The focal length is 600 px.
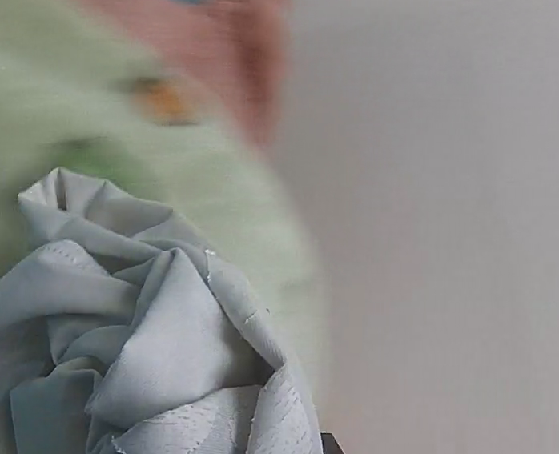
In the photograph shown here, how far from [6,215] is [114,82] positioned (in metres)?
0.138

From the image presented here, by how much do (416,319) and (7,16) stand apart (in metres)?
0.574

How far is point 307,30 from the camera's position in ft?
3.885

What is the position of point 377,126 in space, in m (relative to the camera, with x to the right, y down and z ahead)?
(0.157, -0.163, 0.944)

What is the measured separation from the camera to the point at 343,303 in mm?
797

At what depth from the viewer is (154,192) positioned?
38.9 centimetres

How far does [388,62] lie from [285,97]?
0.202 m

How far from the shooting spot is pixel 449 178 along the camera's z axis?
82.2cm

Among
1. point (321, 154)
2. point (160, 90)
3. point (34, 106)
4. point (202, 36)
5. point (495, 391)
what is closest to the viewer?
point (34, 106)

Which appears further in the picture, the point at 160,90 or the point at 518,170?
the point at 518,170

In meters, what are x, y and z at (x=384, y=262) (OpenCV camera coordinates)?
(0.142, 0.046, 0.800)

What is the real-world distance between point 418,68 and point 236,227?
65.6 centimetres

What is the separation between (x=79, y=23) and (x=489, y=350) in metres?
0.552

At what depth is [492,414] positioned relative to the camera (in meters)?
0.619

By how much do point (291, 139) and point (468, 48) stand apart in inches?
13.54

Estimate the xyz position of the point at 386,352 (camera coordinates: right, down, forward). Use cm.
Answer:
(13.4, 15.5, 72.5)

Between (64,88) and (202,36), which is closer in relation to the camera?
(64,88)

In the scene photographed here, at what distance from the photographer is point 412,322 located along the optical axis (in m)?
0.731

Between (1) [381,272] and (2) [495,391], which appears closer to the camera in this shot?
(2) [495,391]

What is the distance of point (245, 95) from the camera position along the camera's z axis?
2.532 ft

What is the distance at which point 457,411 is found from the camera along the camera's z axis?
64.1cm

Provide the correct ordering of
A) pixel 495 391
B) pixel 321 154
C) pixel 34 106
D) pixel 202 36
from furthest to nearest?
1. pixel 321 154
2. pixel 202 36
3. pixel 495 391
4. pixel 34 106

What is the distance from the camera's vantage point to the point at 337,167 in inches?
36.88
